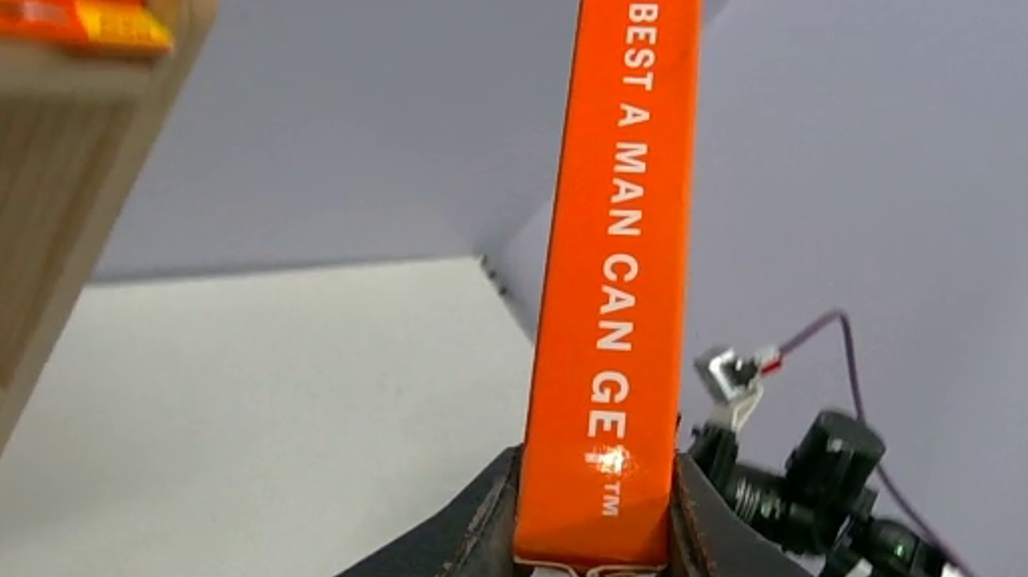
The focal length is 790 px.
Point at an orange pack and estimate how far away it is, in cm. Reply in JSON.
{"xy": [608, 347], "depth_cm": 13.0}
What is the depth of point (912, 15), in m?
0.839
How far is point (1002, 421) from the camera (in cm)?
86.2
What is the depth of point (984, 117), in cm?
82.0
